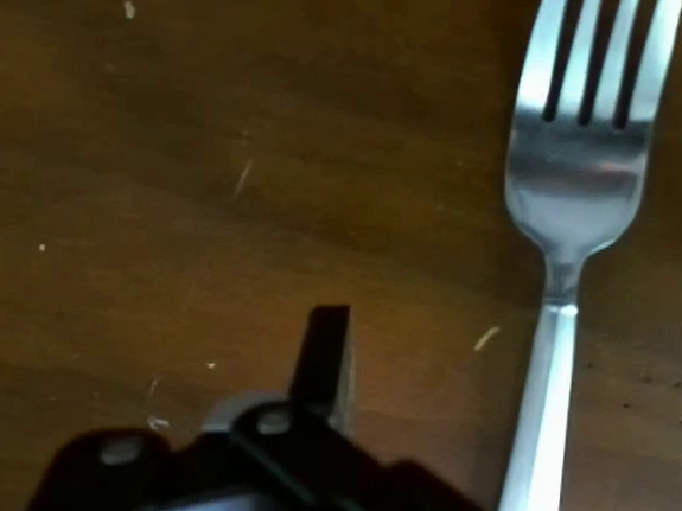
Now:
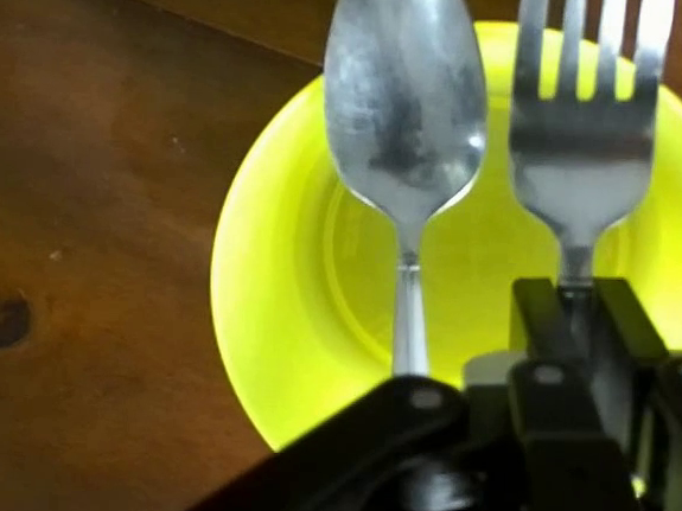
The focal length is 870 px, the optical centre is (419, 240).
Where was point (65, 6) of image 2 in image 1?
out of view
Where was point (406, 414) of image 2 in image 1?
on the gripper
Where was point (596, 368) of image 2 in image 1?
on the gripper
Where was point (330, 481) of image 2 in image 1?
on the gripper
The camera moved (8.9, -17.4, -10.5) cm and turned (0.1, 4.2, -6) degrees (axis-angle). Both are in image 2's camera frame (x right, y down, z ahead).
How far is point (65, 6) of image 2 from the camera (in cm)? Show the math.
Match in image 1: out of view, so can't triangulate
Depth ≈ 22.4 cm
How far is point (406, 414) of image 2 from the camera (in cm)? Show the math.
Match in image 1: it moves with the camera, so can't triangulate
Depth ≈ 11.5 cm
